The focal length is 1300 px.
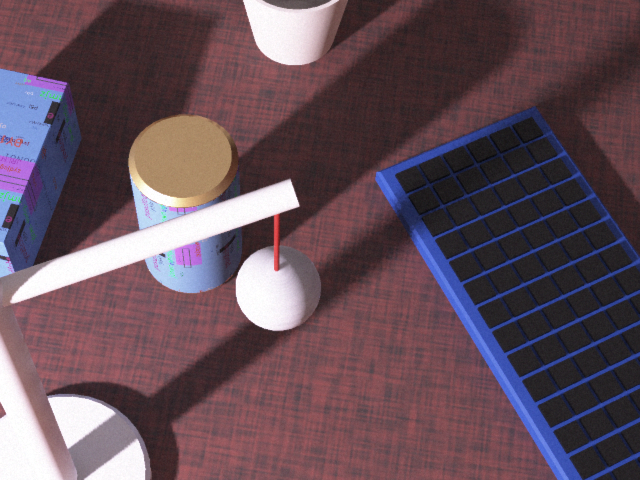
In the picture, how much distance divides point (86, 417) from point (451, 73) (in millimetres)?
371

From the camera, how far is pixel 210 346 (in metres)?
0.852

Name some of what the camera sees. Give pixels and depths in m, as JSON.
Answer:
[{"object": "can", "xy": [184, 183], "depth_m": 0.769}]

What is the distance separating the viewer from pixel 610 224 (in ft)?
2.922

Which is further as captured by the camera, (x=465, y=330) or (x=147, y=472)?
(x=465, y=330)

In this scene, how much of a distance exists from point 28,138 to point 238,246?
153mm

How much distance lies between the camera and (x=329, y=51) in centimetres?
97.1

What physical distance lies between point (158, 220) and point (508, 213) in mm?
250

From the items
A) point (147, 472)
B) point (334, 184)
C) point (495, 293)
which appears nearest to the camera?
point (147, 472)

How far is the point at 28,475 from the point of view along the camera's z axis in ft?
2.597

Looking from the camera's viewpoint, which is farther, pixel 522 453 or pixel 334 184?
pixel 334 184

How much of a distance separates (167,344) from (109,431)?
0.074m

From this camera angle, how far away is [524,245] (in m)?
0.877

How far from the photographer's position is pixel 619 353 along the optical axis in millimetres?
841

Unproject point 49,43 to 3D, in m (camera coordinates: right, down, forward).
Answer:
(-0.201, -0.146, 0.965)

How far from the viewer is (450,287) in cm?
86.4

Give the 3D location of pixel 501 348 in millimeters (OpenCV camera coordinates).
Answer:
(118, 70, 843)

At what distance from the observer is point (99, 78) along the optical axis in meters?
0.952
